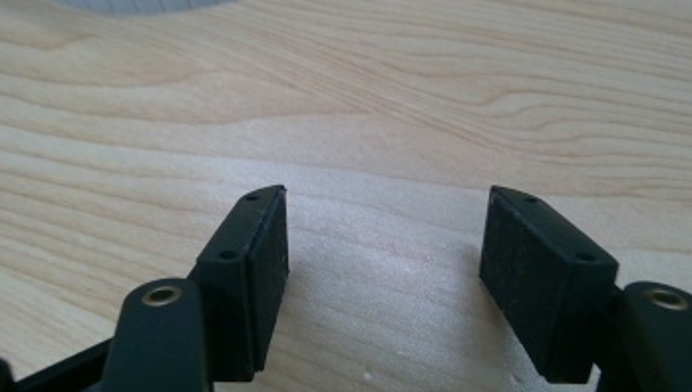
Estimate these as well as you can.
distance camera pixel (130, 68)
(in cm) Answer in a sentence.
From the lens, pixel (130, 68) is about 15.3 cm away.
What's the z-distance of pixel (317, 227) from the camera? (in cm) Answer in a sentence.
The camera sees pixel (317, 227) at a depth of 11.7 cm.
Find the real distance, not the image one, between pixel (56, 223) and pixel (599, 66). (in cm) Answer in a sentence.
A straight line from pixel (56, 223) to pixel (599, 66) would be 17.5 cm long.
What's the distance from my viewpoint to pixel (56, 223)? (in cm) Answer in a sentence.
From where the picture was taken, pixel (56, 223) is about 12.1 cm away.
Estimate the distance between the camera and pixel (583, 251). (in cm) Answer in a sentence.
Relative to the camera, pixel (583, 251) sits at a depth of 6.8 cm.
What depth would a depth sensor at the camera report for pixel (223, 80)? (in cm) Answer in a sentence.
The camera depth at pixel (223, 80) is 14.8 cm.
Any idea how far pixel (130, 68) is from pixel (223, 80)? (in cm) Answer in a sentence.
Measured in 3D, the distance from pixel (130, 68) to pixel (223, 80) is 3.5 cm.
